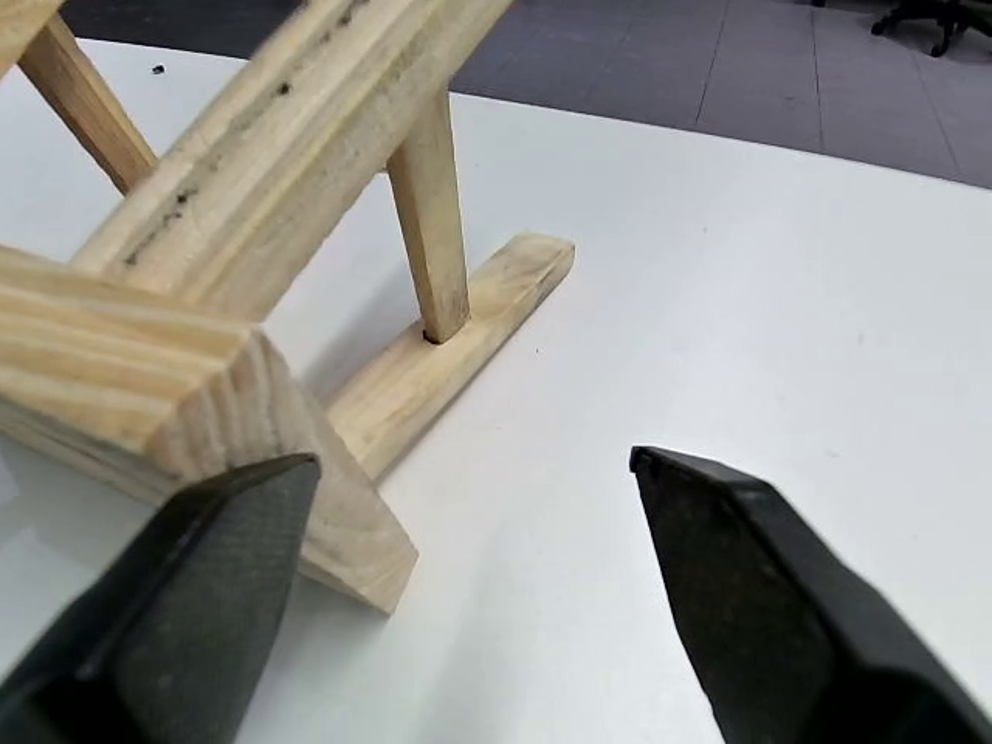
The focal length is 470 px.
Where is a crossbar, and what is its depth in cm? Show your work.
Position in the image: (431, 219)
Endpoints: (400, 218), (459, 213)
Size in pixels = sqrt((459 - 400)^2 + (218 - 213)^2) = 59 px
Real size: about 2.4 cm
Depth = focal length * real size / size in pixels = 470 * 2.4 / 59 = 19.1 cm
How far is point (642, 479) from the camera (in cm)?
9.9
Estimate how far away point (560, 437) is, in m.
0.219
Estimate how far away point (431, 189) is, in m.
0.183
